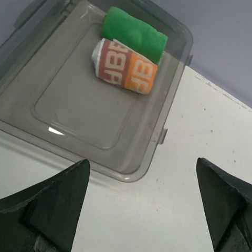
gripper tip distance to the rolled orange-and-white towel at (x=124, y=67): 33.2 centimetres
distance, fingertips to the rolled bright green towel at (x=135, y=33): 41.4 centimetres
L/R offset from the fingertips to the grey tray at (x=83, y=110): left by 14.3 centimetres
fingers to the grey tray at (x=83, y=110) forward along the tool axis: 23.9 centimetres
